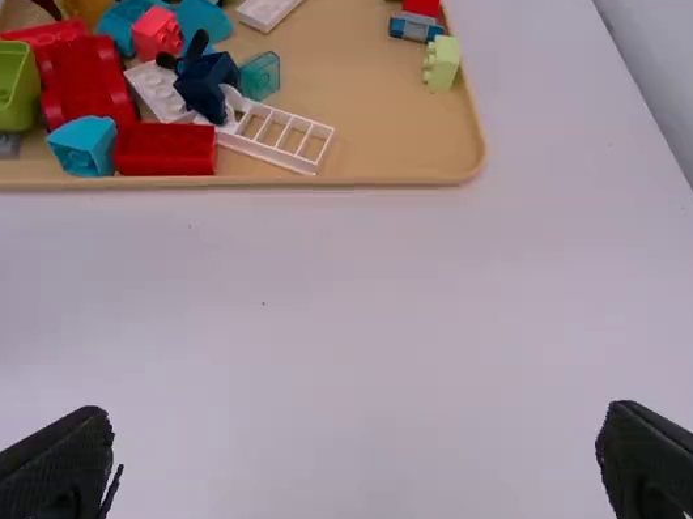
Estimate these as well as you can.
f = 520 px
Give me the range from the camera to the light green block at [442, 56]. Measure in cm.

I'd say 41.2 centimetres.

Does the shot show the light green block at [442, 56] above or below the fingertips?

The light green block at [442, 56] appears above the fingertips in the shot.

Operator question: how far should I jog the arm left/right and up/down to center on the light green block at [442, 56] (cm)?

6.7 centimetres to the right and 2.9 centimetres up.

